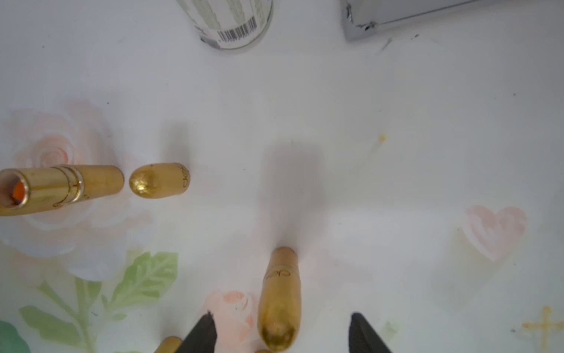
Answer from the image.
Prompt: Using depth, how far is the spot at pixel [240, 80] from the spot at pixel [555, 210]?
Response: Approx. 206 millimetres

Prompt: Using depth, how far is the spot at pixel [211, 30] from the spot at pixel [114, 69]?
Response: Approx. 76 millimetres

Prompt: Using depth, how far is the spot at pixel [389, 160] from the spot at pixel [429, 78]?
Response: Approx. 51 millimetres

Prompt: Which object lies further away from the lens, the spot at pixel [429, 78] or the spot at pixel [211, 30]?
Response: The spot at pixel [429, 78]

